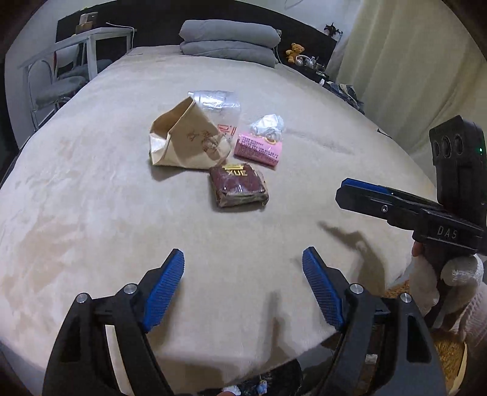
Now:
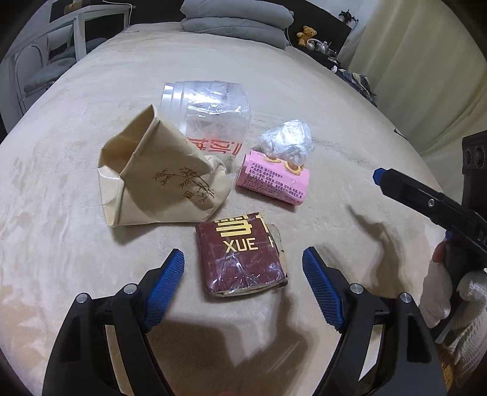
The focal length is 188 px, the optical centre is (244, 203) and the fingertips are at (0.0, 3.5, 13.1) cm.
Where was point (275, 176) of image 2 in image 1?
[258, 144]
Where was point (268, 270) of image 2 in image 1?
[254, 185]
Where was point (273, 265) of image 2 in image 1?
[257, 183]
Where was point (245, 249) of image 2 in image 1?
[239, 174]
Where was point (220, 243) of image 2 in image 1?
[224, 171]
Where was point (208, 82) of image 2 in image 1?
[213, 91]
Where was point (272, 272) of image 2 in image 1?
[257, 186]
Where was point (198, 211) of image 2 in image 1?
[210, 160]
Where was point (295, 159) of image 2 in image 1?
[272, 136]
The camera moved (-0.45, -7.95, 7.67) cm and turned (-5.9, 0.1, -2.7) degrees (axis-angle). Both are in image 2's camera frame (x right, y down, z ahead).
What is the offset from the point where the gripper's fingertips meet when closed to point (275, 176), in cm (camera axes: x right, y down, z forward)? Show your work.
In image 1: (258, 144)
Lens distortion: small
With the camera's turn undone = (258, 144) rotated by (5.9, -0.1, 2.7) degrees = (262, 123)
Parallax in y = 123 - 176 = -53 px
Pixels from centre = 123 - 203 = -80 px
Depth = (focal length * move down - pixels from centre * move ahead) / parallax = (188 * (-7.95) - (-80) * 7.67) / (-53) = (-1494.6 - (-613.6)) / (-53) = -881 / (-53) = 16.6 cm
Right of the camera = (x - centre x) * depth / focal length = (275 - 244) * 16.6 / 188 = 2.7 cm
Down from the camera = (y - centre y) * depth / focal length = (176 - 203) * 16.6 / 188 = -2.4 cm
Offset = (right, down, depth) - fingertips = (2.7, -2.4, 16.6) - (0.0, 3.5, 13.1) = (2.7, -5.9, 3.5) cm
Would the fingertips close on that exact spot? no
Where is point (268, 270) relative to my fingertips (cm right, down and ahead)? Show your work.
In image 1: (254, 185)
Lens distortion: small
With the camera's turn undone = (254, 185) rotated by (5.9, -0.1, 2.7) degrees = (255, 166)
Parallax in y = 166 - 270 = -104 px
Pixels from centre = 166 - 203 = -37 px
Depth = (focal length * move down - pixels from centre * move ahead) / parallax = (188 * (-7.95) - (-37) * 7.67) / (-104) = (-1494.6 - (-283.79)) / (-104) = -1210.81 / (-104) = 11.6 cm
Right of the camera ≈ 1.5 cm
Down from the camera ≈ 4.3 cm
Offset = (right, down, depth) - fingertips = (1.5, 4.3, 11.6) - (0.0, 3.5, 13.1) = (1.5, 0.8, -1.5) cm
Would the fingertips close on that exact spot? yes
